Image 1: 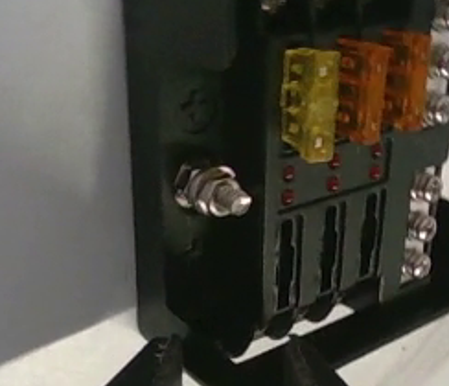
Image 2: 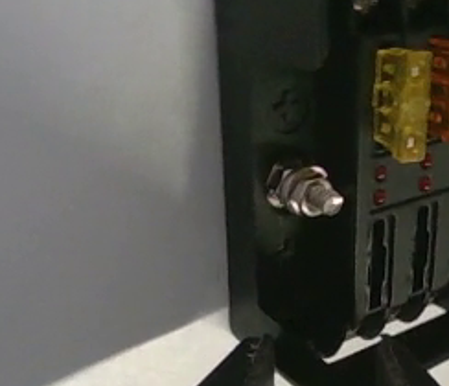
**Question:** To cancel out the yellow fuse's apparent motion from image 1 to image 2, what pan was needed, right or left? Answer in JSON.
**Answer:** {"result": "right"}

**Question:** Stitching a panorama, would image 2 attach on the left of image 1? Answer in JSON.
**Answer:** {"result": "yes"}

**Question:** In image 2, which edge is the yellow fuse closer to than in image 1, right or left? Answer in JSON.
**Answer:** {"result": "right"}

